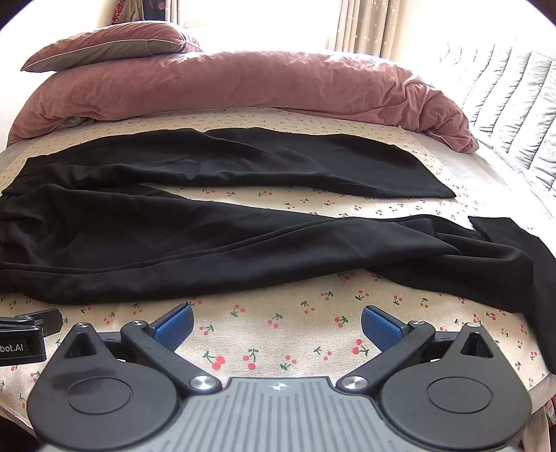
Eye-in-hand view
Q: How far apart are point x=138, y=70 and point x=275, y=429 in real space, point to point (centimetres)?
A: About 77.7 cm, straight-line.
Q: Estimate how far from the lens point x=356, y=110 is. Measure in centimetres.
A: The depth is 64.9 cm.
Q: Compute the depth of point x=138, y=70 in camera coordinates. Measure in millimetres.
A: The depth is 493 mm.
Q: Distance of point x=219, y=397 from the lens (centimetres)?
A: The depth is 4.9 cm.
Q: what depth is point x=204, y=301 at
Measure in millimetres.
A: It's about 206 mm away.
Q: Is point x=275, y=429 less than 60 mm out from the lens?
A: yes
